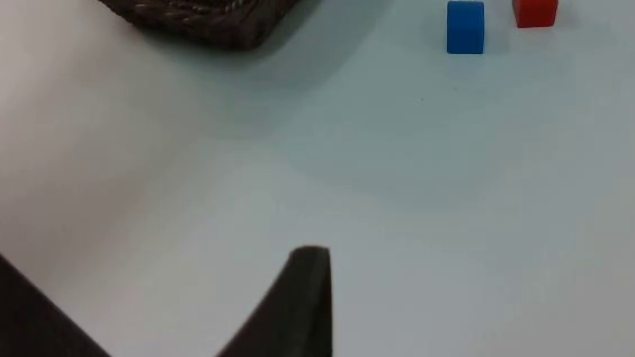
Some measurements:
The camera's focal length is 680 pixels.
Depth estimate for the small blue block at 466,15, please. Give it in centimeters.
52.5 cm

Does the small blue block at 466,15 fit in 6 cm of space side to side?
Yes

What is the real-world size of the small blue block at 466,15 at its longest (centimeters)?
4.0 cm

